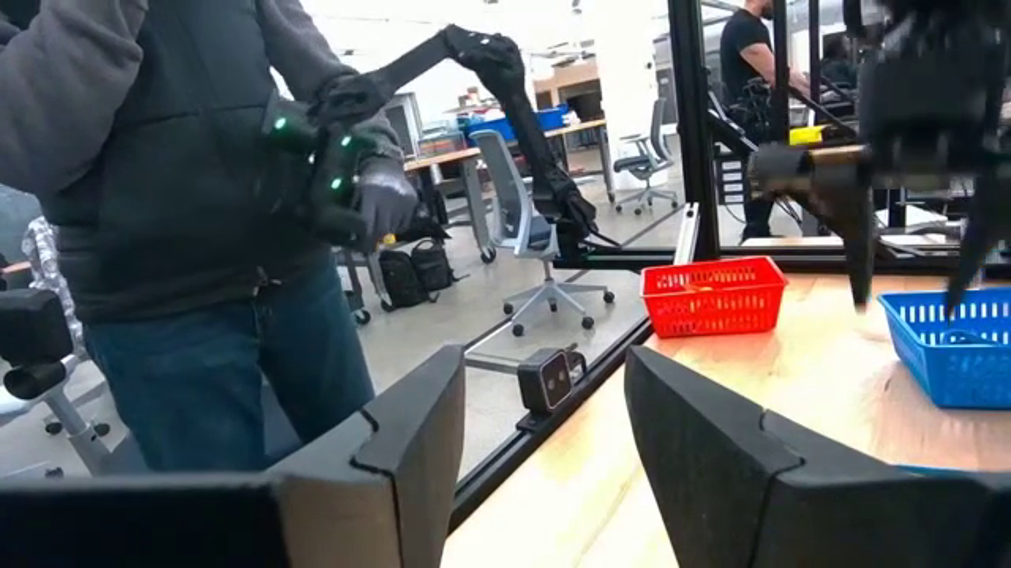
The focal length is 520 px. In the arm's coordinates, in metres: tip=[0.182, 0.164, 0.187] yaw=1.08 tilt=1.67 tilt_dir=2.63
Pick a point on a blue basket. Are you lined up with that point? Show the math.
Blue basket: at (953, 354)
Going straight down, the gripper lands: below the image
Offset right in the image ≈ 0.290 m
Offset up in the image ≈ 0.241 m
Image right, in the arm's axes = (cos(yaw), sin(yaw)) = (cos(1.08), sin(1.08)) = (0.471, 0.882)
Image up, in the arm's axes = (-sin(yaw), cos(yaw)) = (-0.882, 0.471)
Move = offset right × image right + offset up × image up = 0.290 × (0.471, 0.882) + 0.241 × (-0.882, 0.471) = (-0.076, 0.369) m
Target = tip + move = (0.182, 0.164) + (-0.076, 0.369) = (0.106, 0.533) m
Distance to move = √((-0.076)² + 0.369²) = 0.377 m
Lined up (within 0.02 m)? 0.377 ≥ 0.02, so no
